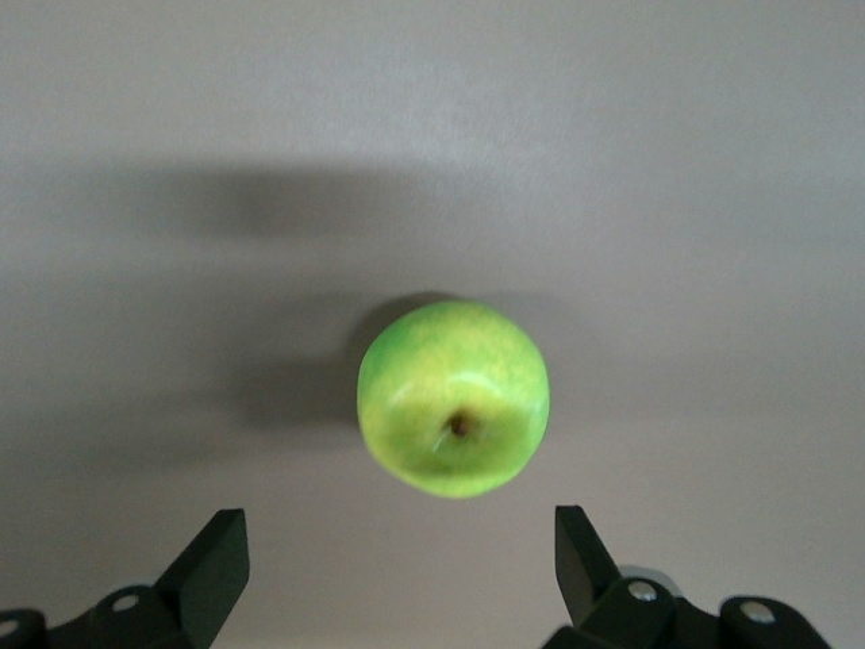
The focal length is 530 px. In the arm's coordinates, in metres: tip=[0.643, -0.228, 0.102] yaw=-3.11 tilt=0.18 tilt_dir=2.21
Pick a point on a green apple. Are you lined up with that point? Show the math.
Green apple: pixel (454, 400)
Spot straight below the gripper: (395, 447)
Gap right in the image ≈ 0.024 m
Gap up in the image ≈ 0.020 m
Image right, in the arm's axes = (cos(yaw), sin(yaw)) = (cos(-3.11), sin(-3.11)) = (-1.000, -0.032)
Image up, in the arm's axes = (-sin(yaw), cos(yaw)) = (0.032, -1.000)
Move = gap right × image right + gap up × image up = 0.024 × (-1.000, -0.032) + 0.020 × (0.032, -1.000) = (-0.023, -0.021) m
New position = tip + move = (0.643, -0.228) + (-0.023, -0.021) = (0.620, -0.249) m
Distance to move = √((-0.023)² + (-0.021)²) = 0.031 m
Lined up (within 0.02 m)? 0.031 ≥ 0.02, so no
